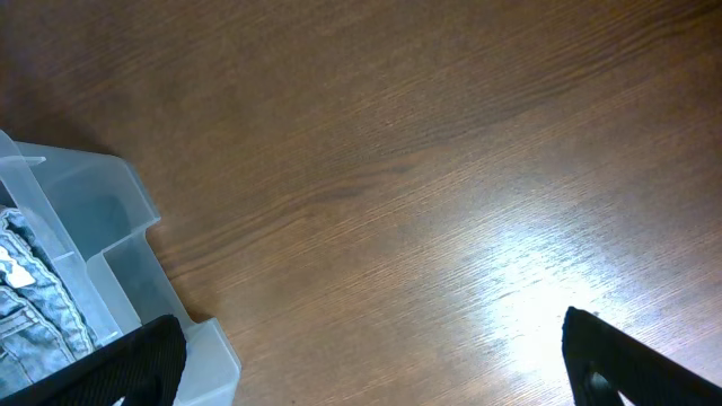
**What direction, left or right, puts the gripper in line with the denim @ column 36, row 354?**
Left for the denim @ column 36, row 354.

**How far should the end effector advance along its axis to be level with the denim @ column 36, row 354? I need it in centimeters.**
10.2 centimeters more.

